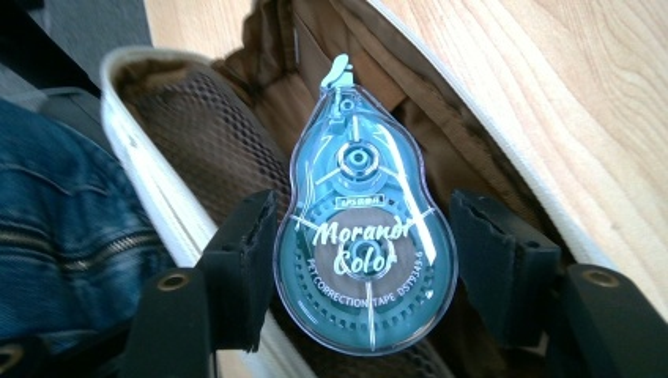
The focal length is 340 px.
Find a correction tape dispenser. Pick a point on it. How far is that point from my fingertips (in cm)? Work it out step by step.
Where the fingertips would meet: at (360, 215), depth ≈ 11.2 cm
Correction tape dispenser: at (364, 255), depth ≈ 8.9 cm
Forward = object depth - fingertip depth = 8.9 - 11.2 = -2.3 cm
Right of the fingertips ≈ -0.1 cm
Down from the fingertips ≈ 0.9 cm
Total distance = √(forward² + right² + down²) = √((-2.3)² + (-0.1)² + 0.9²) = 2.5 cm
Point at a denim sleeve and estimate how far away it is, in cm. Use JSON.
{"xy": [82, 249], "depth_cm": 22.5}
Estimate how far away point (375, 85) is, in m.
0.120
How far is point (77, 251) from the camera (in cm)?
22.3
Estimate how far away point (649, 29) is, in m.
0.205
